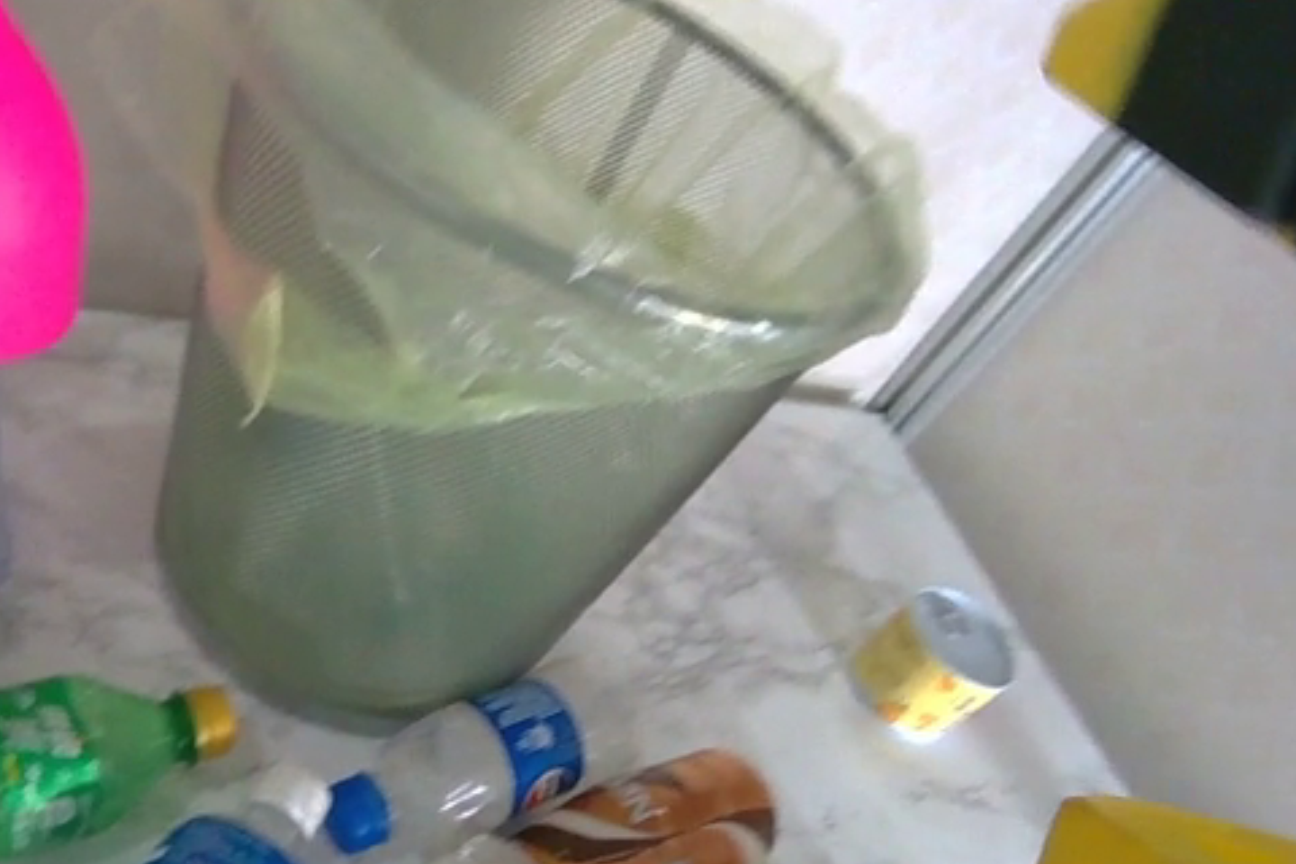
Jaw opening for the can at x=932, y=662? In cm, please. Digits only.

9.3

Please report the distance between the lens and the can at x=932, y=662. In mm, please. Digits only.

615

